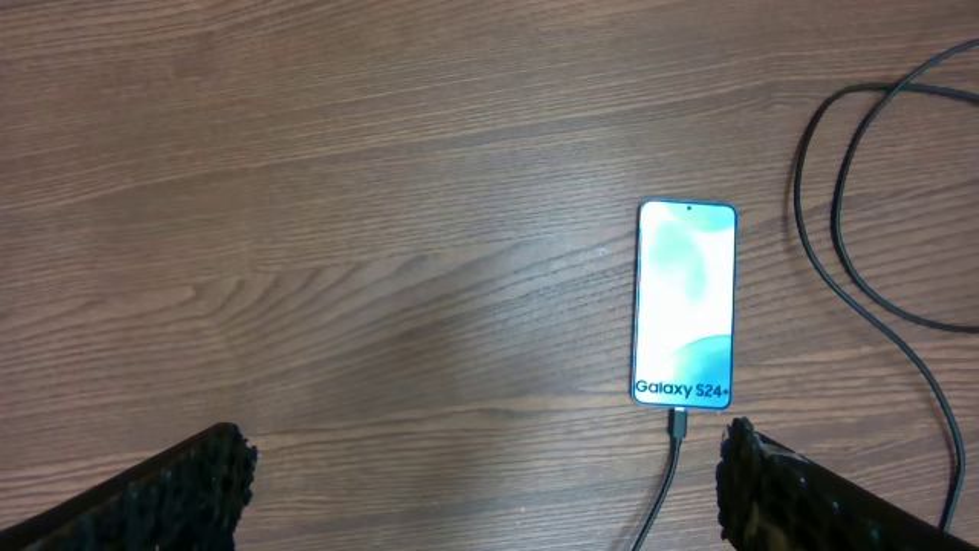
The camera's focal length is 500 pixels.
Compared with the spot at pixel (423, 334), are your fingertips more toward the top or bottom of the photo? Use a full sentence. The fingertips are nearer the bottom of the photo than the spot at pixel (423, 334).
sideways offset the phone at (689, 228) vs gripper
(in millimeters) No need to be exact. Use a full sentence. Compared with the fingertips, the phone sits off to the side by 154 millimeters to the right.
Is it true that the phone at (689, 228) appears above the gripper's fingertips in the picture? Yes.
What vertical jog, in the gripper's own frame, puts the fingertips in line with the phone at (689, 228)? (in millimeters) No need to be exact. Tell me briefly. Move the gripper 65 millimeters down.
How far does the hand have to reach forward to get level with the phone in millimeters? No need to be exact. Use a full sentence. Counting only the direction the gripper points, the phone is ahead of the jaw tips by 293 millimeters.
